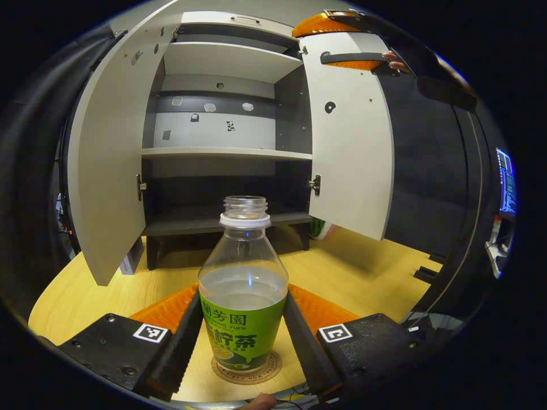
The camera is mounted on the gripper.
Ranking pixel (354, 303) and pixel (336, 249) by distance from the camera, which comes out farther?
Pixel (336, 249).
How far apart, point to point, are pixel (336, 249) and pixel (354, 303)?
268 millimeters.
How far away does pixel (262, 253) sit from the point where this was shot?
115 millimeters.
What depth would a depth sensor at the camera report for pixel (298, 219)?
490 millimeters.
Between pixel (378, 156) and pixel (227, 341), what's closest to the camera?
Pixel (227, 341).
